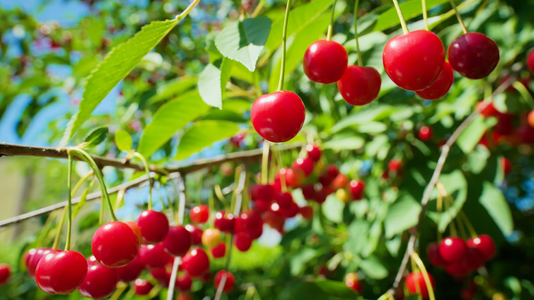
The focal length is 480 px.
Prompt: How far is the large green leaf at column 116, row 70 to the cherry stem at column 148, row 176?
Response: 5.3 cm

Prompt: Let me know whether the cherry stem at column 148, row 176 is farther from the camera than 30 cm. True or false?
Response: false

Prompt: Camera distance of the small green leaf at column 244, row 40?
Response: 17.8 cm

Prompt: Along the viewing direction, how far away is the cherry at column 414, row 59?
Response: 15.6 cm

